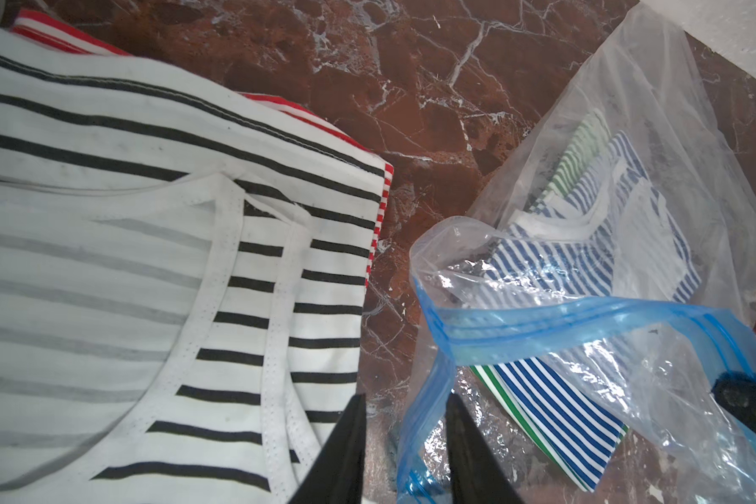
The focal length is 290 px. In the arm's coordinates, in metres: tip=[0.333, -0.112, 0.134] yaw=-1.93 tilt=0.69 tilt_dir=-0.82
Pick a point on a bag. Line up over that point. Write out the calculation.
Bag: pixel (611, 261)
Where the gripper would land: (359, 359)
Gap right in the image ≈ 0.267 m
Gap up in the image ≈ 0.065 m
Image right, in the arm's axes = (cos(yaw), sin(yaw)) = (cos(-1.93), sin(-1.93)) = (-0.352, -0.936)
Image up, in the arm's axes = (-sin(yaw), cos(yaw)) = (0.936, -0.352)
Move = gap right * image right + gap up * image up = 0.267 * (-0.352, -0.936) + 0.065 * (0.936, -0.352) = (-0.033, -0.273) m
Goal = tip + move = (0.333, -0.112) + (-0.033, -0.273) = (0.300, -0.385) m
Length of the move = sqrt((-0.033)^2 + (-0.273)^2) = 0.275 m
Lined up to begin with (within 0.02 m)? 0.275 >= 0.02, so no
